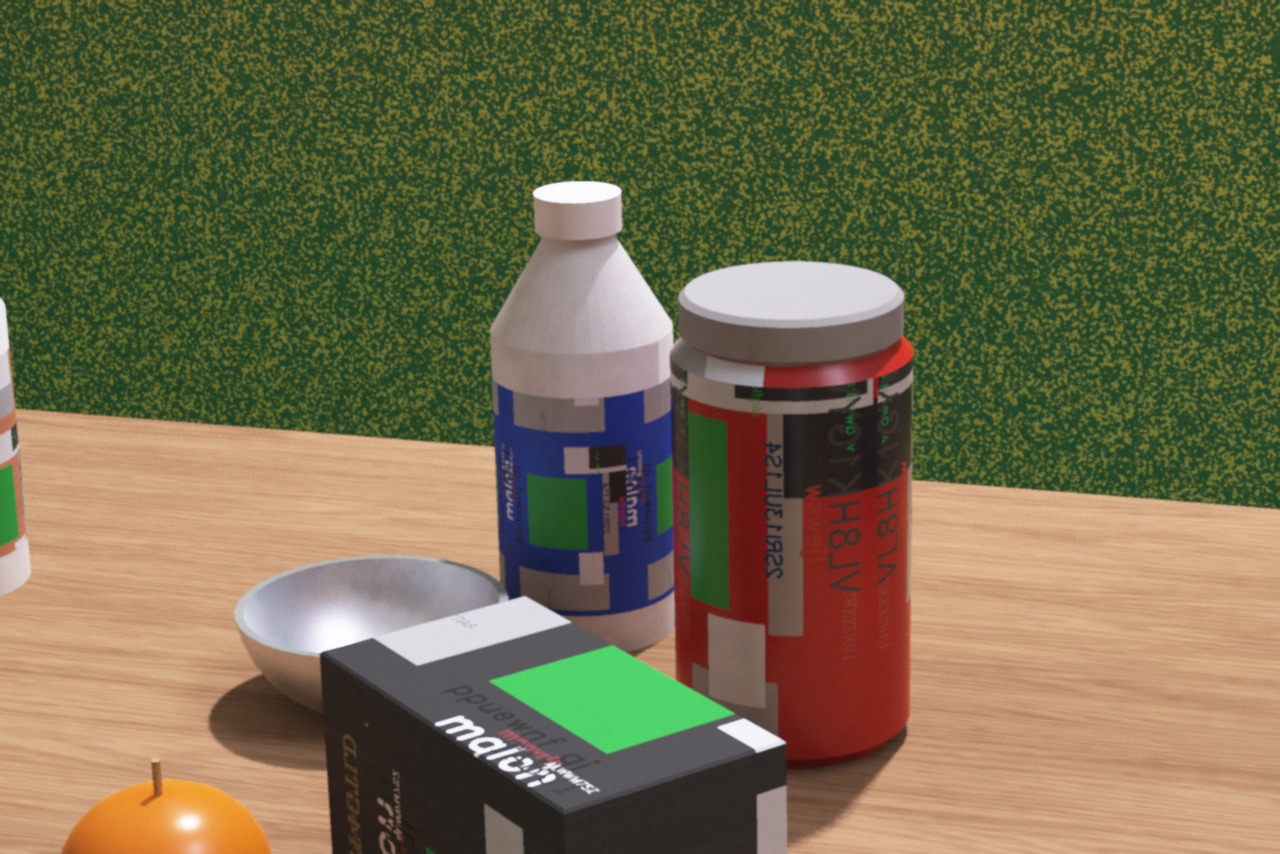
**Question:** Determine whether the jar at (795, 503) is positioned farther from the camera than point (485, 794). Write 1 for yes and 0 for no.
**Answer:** 1

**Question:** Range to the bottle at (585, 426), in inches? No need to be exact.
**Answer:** Approximately 38 inches

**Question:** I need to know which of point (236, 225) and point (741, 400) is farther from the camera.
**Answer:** Point (236, 225)

